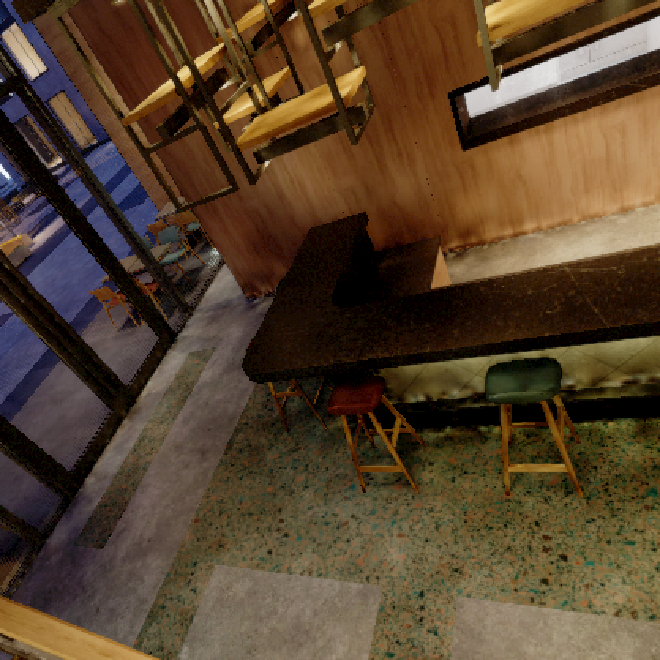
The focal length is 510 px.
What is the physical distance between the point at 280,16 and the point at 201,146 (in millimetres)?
1868

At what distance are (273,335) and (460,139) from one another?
2.79 m

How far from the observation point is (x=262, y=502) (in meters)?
4.33

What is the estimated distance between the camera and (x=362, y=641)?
122 inches

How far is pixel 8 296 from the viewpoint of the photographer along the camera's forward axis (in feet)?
17.5

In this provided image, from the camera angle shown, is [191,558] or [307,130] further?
[191,558]

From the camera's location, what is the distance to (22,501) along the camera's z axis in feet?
19.3

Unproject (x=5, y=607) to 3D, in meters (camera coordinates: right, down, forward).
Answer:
(-1.10, 0.94, 1.49)

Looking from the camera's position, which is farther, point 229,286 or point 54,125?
point 229,286

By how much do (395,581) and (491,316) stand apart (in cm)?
186

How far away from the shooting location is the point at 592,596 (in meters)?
2.87

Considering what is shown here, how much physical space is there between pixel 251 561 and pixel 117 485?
2.31 meters

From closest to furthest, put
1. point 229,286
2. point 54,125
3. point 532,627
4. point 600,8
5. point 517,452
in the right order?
point 600,8 → point 532,627 → point 517,452 → point 54,125 → point 229,286

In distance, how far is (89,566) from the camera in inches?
179

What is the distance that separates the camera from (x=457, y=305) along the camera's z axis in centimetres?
341

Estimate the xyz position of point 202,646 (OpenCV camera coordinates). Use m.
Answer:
(-0.96, 2.39, 3.45)

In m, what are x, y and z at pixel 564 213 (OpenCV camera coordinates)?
(2.32, -1.11, 5.62)

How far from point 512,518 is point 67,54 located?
36.7ft

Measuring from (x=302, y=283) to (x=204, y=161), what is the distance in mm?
2596

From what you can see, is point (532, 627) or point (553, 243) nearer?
point (532, 627)

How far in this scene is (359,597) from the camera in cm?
333

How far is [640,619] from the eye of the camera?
2.71 meters

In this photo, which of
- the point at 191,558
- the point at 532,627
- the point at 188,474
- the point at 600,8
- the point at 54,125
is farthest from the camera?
the point at 54,125
